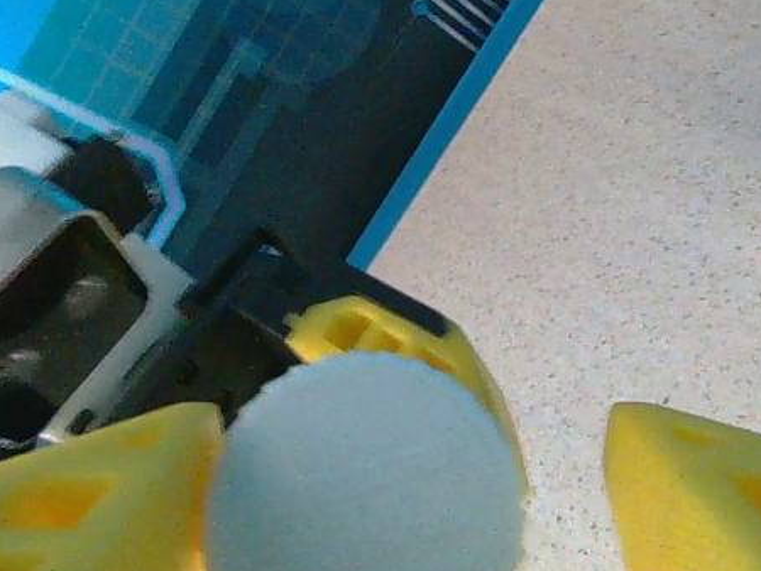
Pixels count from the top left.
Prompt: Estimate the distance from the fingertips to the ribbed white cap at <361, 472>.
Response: Roughly 9 millimeters.

